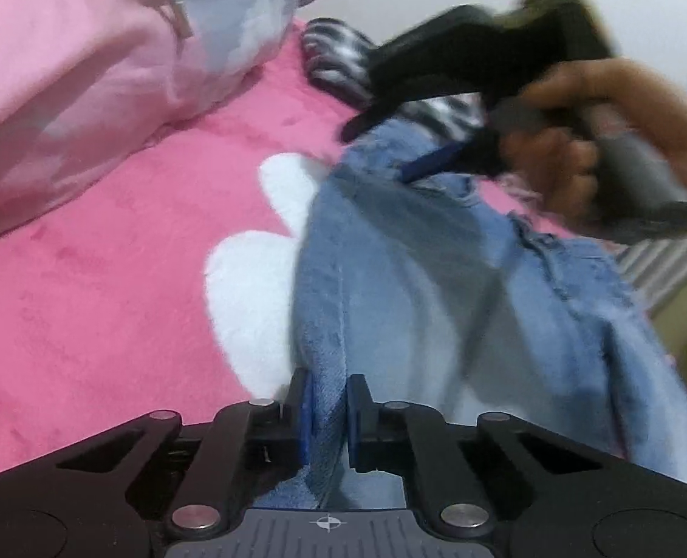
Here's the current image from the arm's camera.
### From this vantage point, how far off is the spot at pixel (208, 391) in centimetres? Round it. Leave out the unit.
13

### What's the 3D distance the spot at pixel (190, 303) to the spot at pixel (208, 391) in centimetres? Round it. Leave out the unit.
4

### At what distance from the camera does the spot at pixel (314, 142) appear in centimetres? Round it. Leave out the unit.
31

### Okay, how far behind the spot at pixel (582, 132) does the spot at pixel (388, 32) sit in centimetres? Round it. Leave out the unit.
108

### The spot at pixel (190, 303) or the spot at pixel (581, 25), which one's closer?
spot at pixel (190, 303)

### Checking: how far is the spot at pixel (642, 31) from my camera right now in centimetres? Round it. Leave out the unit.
114

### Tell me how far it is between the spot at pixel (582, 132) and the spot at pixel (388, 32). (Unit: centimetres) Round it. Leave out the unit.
128

